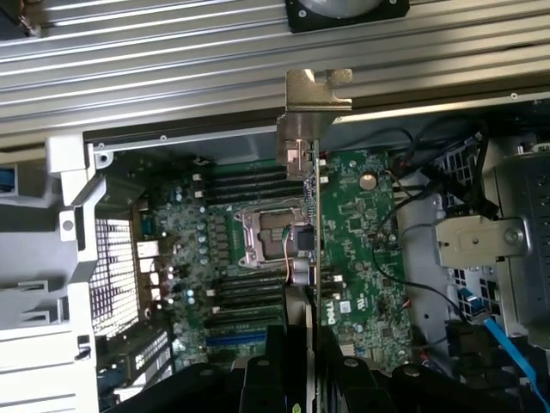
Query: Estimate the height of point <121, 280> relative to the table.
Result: approx. 7.9cm
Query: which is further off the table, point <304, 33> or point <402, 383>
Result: point <402, 383>
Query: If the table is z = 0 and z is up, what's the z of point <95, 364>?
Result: approx. 16.1cm
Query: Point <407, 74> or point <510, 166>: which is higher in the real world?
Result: point <510, 166>
